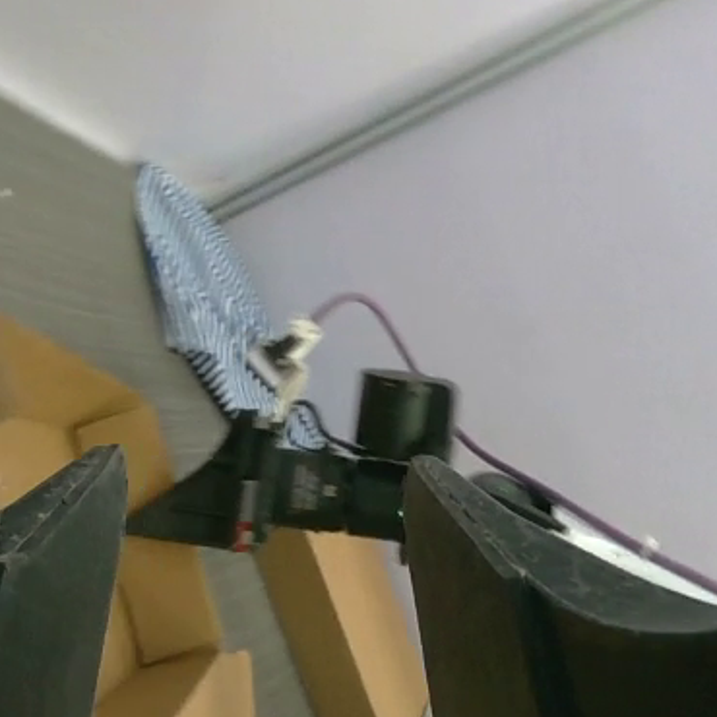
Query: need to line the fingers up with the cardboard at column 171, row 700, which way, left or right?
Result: That's left.
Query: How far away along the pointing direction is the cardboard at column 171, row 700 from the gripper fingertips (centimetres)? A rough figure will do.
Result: Estimated 5 cm.
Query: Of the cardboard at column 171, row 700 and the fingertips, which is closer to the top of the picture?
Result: The fingertips are nearer the top of the picture than the cardboard at column 171, row 700.
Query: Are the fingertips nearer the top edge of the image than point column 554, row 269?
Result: No.
